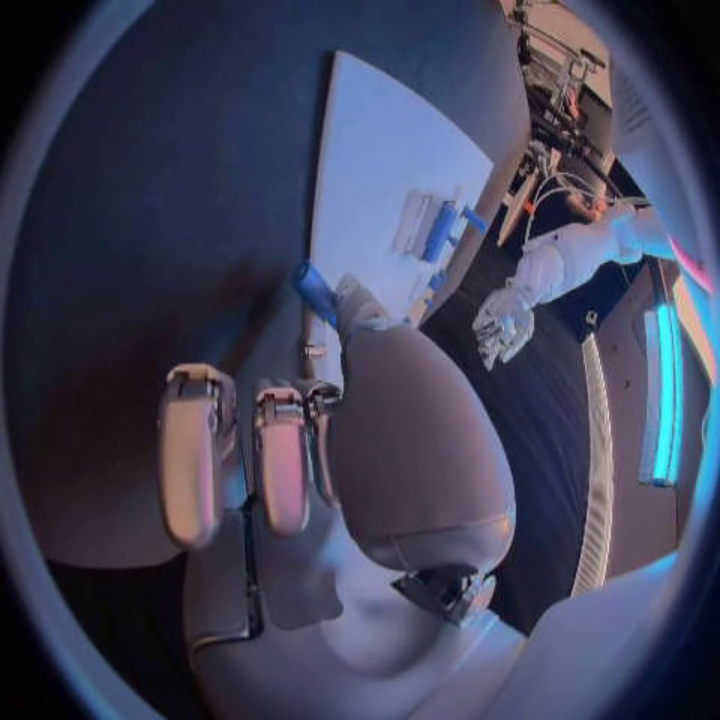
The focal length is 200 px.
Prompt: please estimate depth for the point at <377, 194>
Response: 13.5 cm

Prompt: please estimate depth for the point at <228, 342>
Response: 12.2 cm

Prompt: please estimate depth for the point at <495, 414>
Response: 109.0 cm

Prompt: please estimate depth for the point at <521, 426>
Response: 107.0 cm

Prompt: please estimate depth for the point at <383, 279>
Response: 23.0 cm

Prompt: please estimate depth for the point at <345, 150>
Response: 9.4 cm

